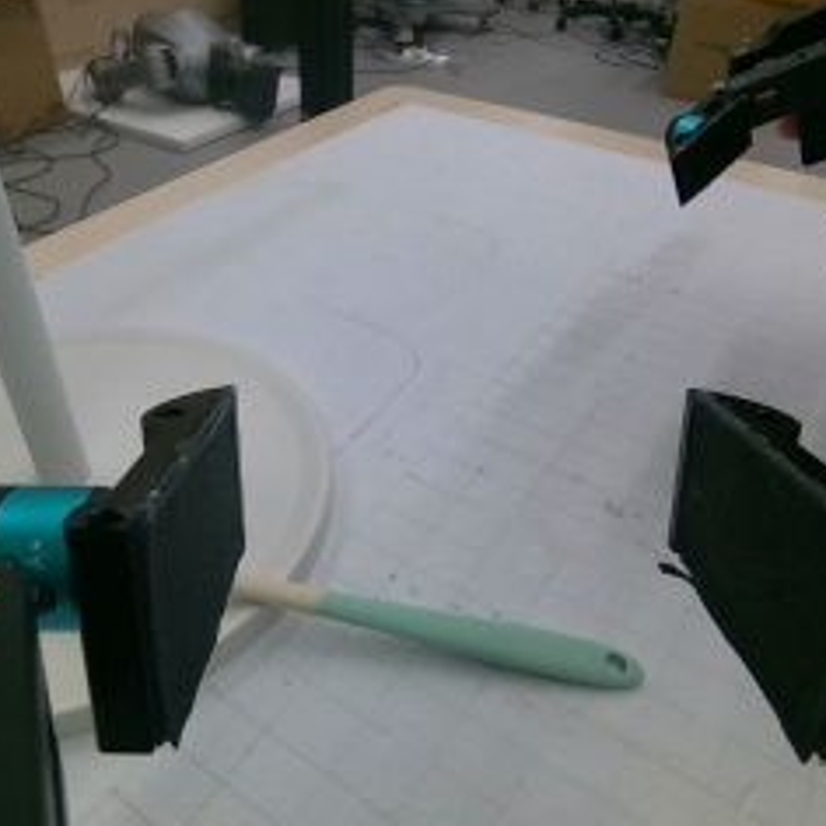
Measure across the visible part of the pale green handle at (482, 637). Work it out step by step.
Actual size ≈ 10.6 cm
Endpoints: (322, 597), (641, 677)
Apparent size = √((641 - 322)² + (677 - 597)²) = 329 px
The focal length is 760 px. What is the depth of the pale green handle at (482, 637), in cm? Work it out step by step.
Distance = focal length × actual size / apparent size = 760 × 10.6 / 329 = 24.5 cm
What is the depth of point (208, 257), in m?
0.46
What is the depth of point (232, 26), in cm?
321.9
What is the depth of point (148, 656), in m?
0.07
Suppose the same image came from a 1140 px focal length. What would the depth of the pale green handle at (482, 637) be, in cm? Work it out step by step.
Distance = focal length × actual size / apparent size = 1140 × 10.6 / 329 = 36.7 cm
